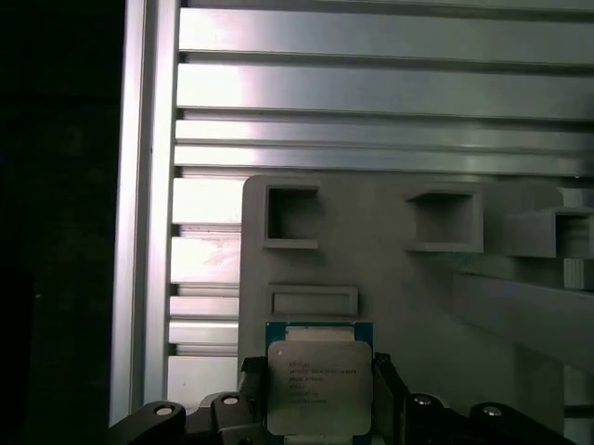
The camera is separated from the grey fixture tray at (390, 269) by 0.245m.
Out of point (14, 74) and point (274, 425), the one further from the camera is point (14, 74).
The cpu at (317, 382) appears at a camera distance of 0.147m.
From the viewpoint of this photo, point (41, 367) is 1.044m away.
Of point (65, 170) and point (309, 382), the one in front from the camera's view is point (309, 382).
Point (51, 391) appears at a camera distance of 1.044m.
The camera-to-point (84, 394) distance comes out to 1.045m.
